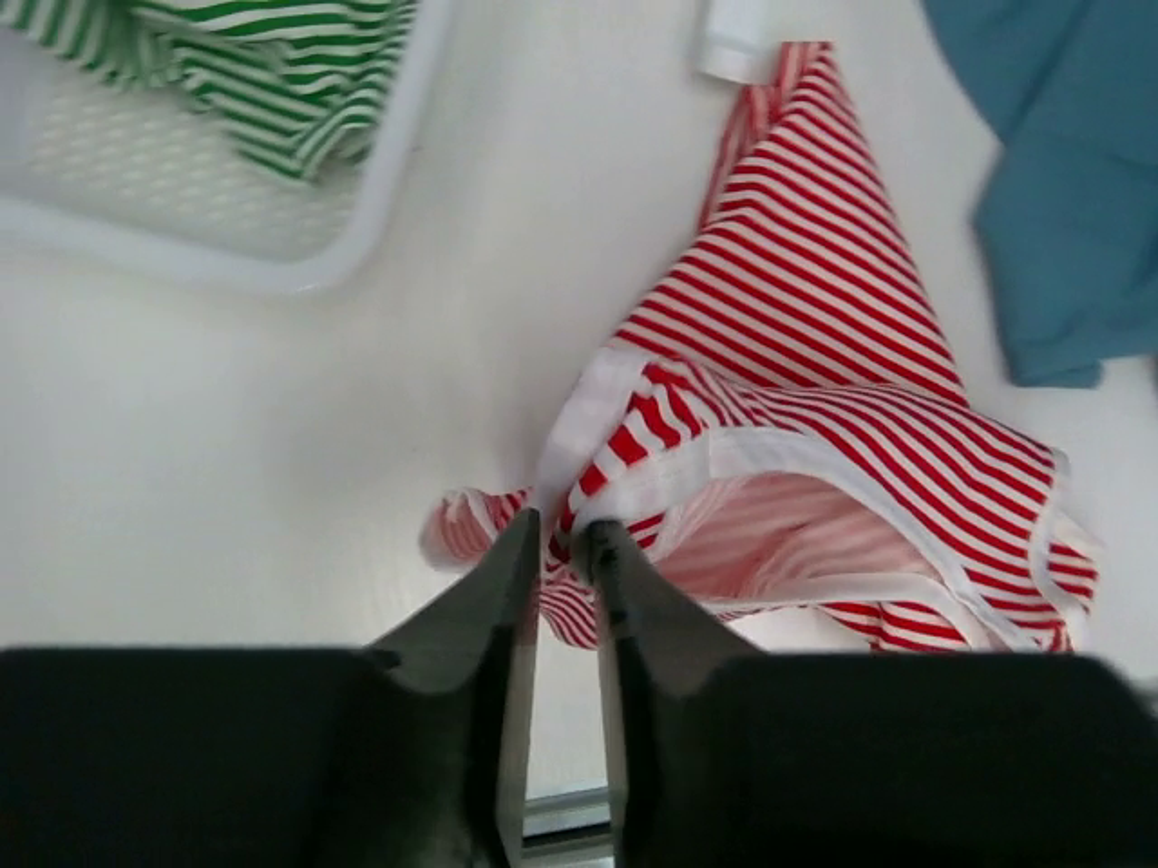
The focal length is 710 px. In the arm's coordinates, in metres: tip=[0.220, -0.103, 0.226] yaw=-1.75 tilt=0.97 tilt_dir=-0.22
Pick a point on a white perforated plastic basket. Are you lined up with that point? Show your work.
White perforated plastic basket: pixel (114, 176)
Where the gripper would land if lowered vertically: (550, 519)
Gap right in the picture ≈ -0.229 m
Gap up in the picture ≈ 0.173 m
Picture right, in the arm's axes = (cos(yaw), sin(yaw)) = (cos(-1.75), sin(-1.75)) = (-0.178, -0.984)
Picture up, in the arm's axes = (-sin(yaw), cos(yaw)) = (0.984, -0.178)
Move = gap right * picture right + gap up * picture up = -0.229 * (-0.178, -0.984) + 0.173 * (0.984, -0.178) = (0.211, 0.195) m
New position = tip + move = (0.220, -0.103) + (0.211, 0.195) = (0.431, 0.092) m
Distance to move = sqrt(0.211^2 + 0.195^2) = 0.287 m
Lined up (within 0.02 m)? 0.287 >= 0.02, so no
